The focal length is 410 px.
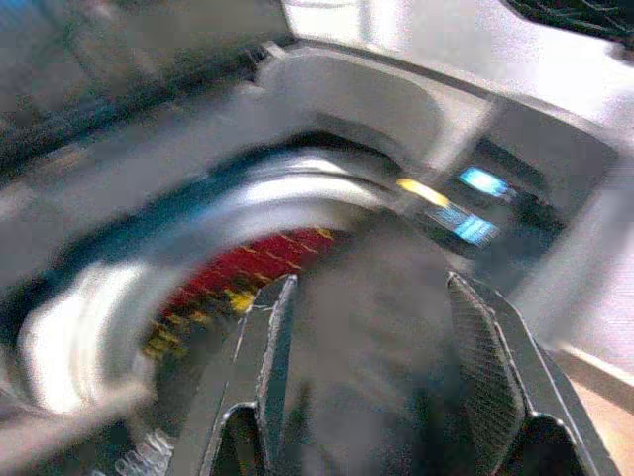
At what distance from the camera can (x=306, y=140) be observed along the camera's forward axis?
0.467 metres

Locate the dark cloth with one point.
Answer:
(377, 326)

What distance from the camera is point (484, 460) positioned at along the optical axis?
0.255ft

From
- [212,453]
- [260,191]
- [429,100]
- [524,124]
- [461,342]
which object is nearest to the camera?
[212,453]

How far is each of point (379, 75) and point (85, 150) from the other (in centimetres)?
25.4

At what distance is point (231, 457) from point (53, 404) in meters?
0.333

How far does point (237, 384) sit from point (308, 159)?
40.2 cm

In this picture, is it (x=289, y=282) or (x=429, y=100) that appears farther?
(x=429, y=100)

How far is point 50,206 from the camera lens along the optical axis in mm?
302

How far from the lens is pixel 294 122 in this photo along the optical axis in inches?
16.43

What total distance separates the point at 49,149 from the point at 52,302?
139mm

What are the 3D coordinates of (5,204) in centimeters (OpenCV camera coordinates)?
(-22.5, -2.4, 28.4)

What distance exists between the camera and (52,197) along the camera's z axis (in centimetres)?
30.1

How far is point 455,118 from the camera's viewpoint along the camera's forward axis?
30.7 centimetres

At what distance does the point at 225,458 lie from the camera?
64 millimetres

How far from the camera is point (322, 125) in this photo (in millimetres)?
435

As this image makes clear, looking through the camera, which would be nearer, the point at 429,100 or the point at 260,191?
the point at 429,100

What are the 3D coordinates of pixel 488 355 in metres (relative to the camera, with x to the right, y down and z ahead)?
(0.034, 0.023, 0.080)
